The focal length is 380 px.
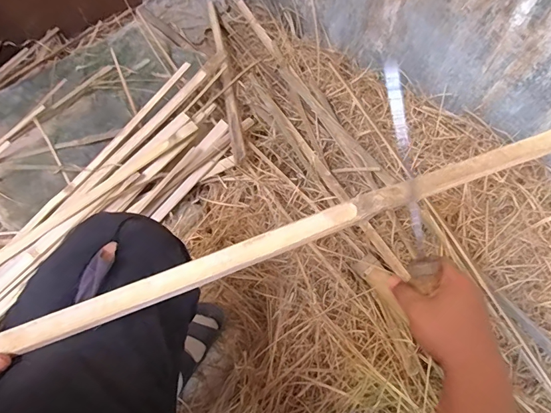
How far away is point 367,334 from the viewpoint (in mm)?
695

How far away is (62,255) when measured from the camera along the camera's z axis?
1.464ft

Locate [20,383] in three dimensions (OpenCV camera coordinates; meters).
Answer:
(-0.249, 0.175, 0.384)

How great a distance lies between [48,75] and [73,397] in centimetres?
87.9

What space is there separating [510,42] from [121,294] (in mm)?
718

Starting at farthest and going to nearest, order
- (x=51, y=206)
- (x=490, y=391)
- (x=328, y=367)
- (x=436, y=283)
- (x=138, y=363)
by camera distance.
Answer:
1. (x=51, y=206)
2. (x=328, y=367)
3. (x=138, y=363)
4. (x=436, y=283)
5. (x=490, y=391)

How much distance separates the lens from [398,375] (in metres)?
0.656

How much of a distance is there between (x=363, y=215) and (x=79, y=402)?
340 mm

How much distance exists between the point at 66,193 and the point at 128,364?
55.2cm

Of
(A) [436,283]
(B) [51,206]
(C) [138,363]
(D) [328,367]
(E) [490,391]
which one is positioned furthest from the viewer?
(B) [51,206]

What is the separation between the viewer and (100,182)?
84.4cm

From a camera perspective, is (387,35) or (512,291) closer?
(512,291)

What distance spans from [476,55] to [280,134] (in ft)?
1.422

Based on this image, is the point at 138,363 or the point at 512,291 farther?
the point at 512,291

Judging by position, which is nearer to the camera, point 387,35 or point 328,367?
point 328,367

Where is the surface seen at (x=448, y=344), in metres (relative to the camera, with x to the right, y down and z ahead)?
(0.154, 0.123, 0.323)

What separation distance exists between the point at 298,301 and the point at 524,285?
41.9 centimetres

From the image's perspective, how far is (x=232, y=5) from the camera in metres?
1.238

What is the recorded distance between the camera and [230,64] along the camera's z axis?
3.599 ft

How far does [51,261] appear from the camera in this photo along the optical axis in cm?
44.9

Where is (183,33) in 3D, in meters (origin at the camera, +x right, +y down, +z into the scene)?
(-0.273, -0.517, 1.207)

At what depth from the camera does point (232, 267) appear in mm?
400

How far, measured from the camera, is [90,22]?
1180mm
